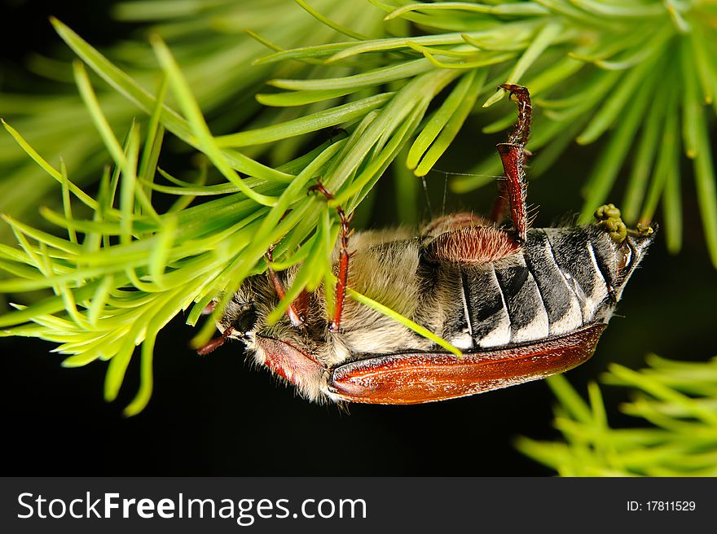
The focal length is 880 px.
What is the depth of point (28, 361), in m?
0.068
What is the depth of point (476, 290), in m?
0.053
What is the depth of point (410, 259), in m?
0.054
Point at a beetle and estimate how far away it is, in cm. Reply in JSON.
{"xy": [447, 296], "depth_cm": 5.4}
